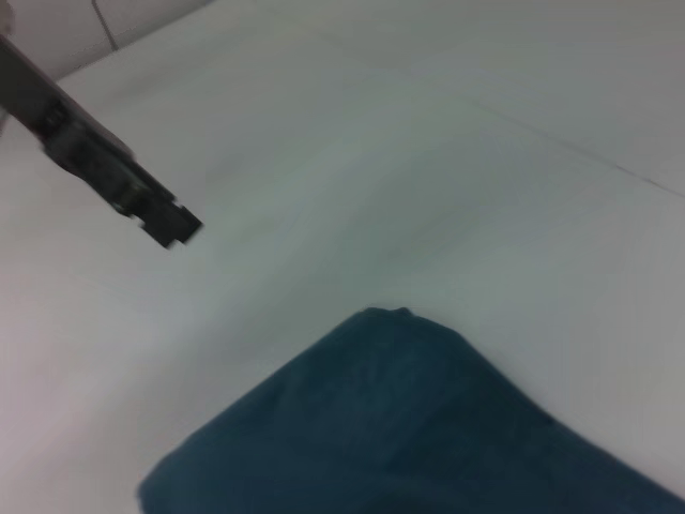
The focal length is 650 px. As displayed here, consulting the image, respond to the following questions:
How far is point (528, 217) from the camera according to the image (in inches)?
18.55

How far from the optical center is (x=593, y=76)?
572mm

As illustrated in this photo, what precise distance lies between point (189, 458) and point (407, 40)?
0.494 m

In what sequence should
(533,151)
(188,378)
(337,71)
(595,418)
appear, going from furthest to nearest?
(337,71) > (533,151) > (188,378) > (595,418)

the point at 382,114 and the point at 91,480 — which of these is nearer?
the point at 91,480

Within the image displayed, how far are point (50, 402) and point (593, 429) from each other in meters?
0.346

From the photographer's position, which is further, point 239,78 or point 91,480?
point 239,78

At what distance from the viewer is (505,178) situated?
0.505m

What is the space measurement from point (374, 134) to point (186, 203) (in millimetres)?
176

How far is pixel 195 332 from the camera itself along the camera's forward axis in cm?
45.9

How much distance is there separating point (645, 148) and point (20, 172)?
0.573 m

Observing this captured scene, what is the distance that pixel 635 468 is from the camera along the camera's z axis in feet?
1.102

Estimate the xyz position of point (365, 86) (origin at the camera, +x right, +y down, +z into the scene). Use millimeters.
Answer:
(16, -172, 648)

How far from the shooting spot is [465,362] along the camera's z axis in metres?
0.392

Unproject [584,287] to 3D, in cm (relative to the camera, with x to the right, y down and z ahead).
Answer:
(15.1, 1.9, 41.9)

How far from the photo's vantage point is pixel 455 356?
396 millimetres

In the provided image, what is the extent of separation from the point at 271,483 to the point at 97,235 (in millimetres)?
300

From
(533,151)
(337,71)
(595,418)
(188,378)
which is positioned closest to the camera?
(595,418)

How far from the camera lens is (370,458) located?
1.182ft

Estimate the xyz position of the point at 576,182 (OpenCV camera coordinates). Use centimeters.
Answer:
(17.0, -5.7, 48.7)

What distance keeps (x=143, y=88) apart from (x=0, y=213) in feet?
0.692

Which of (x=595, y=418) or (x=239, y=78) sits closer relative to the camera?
(x=595, y=418)

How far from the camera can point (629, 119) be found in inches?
20.61
